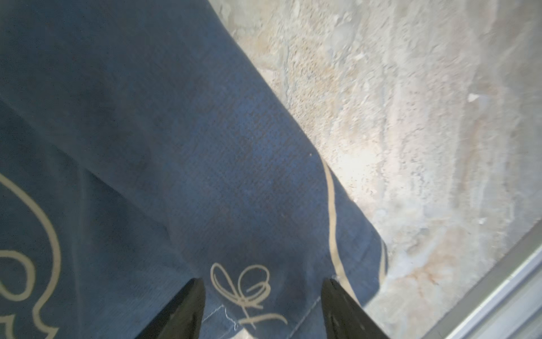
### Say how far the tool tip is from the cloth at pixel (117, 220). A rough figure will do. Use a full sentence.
Right now, the cloth is 0.11m from the gripper tips.

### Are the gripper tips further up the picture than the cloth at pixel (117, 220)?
No.

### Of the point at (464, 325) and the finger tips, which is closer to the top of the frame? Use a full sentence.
The finger tips are closer to the top edge than the point at (464, 325).

